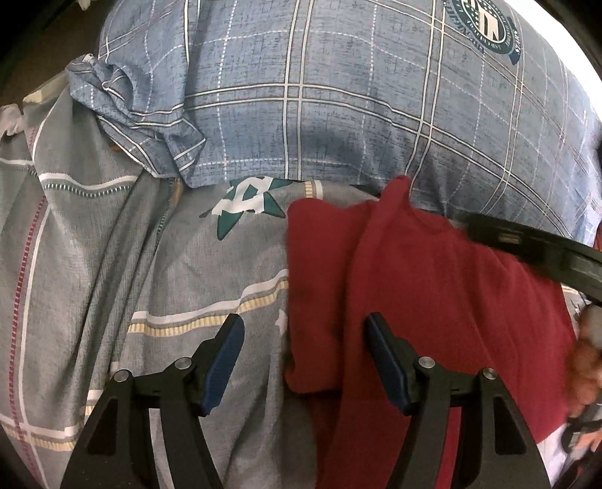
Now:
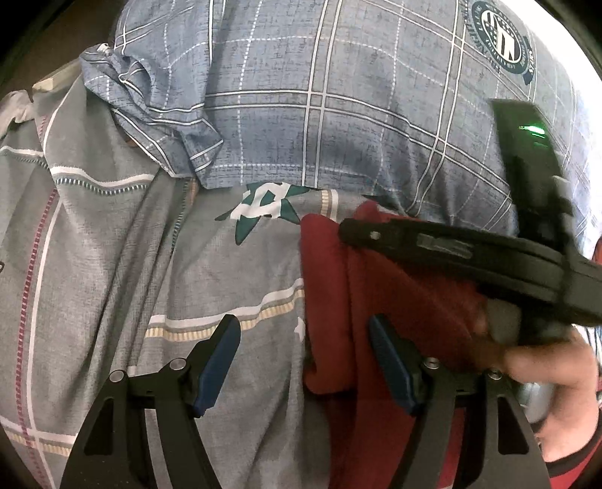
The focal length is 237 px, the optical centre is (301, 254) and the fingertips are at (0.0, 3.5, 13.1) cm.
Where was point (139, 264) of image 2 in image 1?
[123, 262]
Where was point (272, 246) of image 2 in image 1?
[254, 239]
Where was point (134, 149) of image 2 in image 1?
[118, 153]
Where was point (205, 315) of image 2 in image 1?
[186, 311]
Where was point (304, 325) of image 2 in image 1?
[286, 317]
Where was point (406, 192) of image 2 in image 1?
[393, 179]
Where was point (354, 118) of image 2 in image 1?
[332, 106]
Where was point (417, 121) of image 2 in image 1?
[399, 105]
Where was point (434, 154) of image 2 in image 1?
[420, 138]
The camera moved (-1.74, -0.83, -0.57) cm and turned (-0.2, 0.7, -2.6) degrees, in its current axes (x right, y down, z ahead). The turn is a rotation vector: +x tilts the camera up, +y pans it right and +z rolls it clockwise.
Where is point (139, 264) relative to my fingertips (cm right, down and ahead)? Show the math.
Match in image 1: (123, 262)
Lens distortion: too large to triangulate
Estimated depth ≈ 15.3 cm
Right of the camera ≈ -12.6 cm
Down from the camera ≈ 0.8 cm
Offset = (right, down, depth) - fingertips = (-12.6, 0.8, 15.3) - (0.0, 3.5, 13.1) = (-12.6, -2.7, 2.2) cm
Would the fingertips close on that exact spot? no
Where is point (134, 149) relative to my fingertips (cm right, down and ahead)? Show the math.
Match in image 1: (118, 153)
Lens distortion: too large to triangulate
Estimated depth ≈ 16.0 cm
Right of the camera ≈ -15.4 cm
Down from the camera ≈ -9.6 cm
Offset = (right, down, depth) - fingertips = (-15.4, -9.6, 16.0) - (0.0, 3.5, 13.1) = (-15.4, -13.1, 2.9) cm
Would the fingertips close on that exact spot? no
